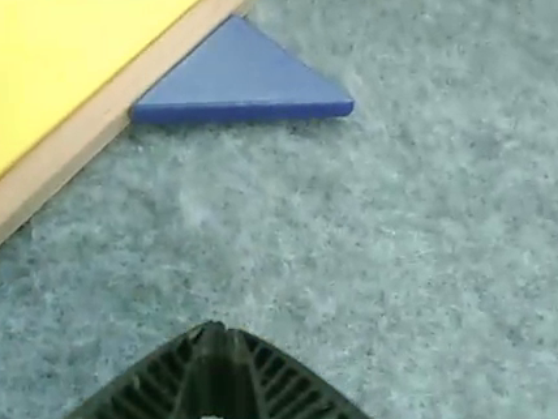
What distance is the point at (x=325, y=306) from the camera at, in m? 0.164 meters
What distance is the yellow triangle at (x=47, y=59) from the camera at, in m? 0.167 meters
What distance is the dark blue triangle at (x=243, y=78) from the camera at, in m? 0.179 meters
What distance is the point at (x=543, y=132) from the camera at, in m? 0.199 meters
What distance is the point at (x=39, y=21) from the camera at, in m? 0.170 meters
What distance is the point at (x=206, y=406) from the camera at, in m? 0.112 meters
